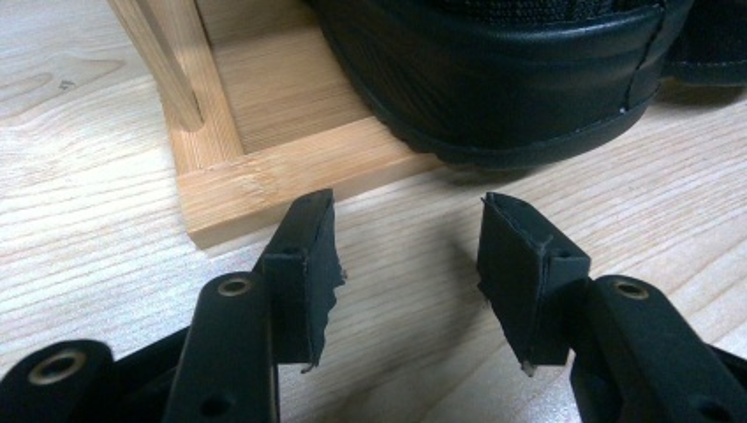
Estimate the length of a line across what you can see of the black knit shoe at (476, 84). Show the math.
Real span ~ 8.2 cm
Endpoints: (355, 84), (658, 84)
Span in pixels = 658 - 355 = 303 px
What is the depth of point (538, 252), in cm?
6.9
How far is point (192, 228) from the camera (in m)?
0.104
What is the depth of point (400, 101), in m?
0.106
